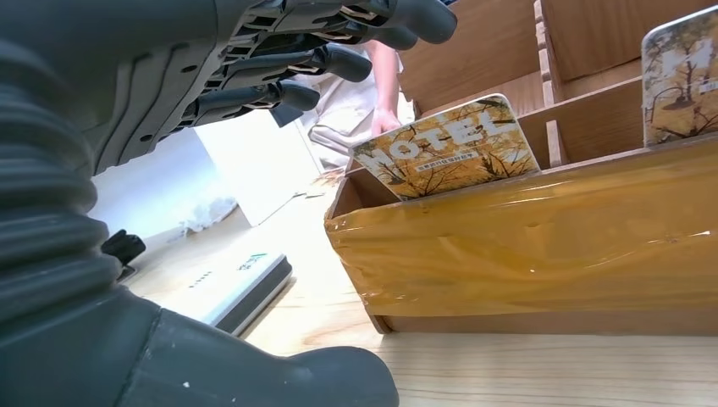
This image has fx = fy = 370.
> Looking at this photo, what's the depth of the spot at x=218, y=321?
About 22.4 cm
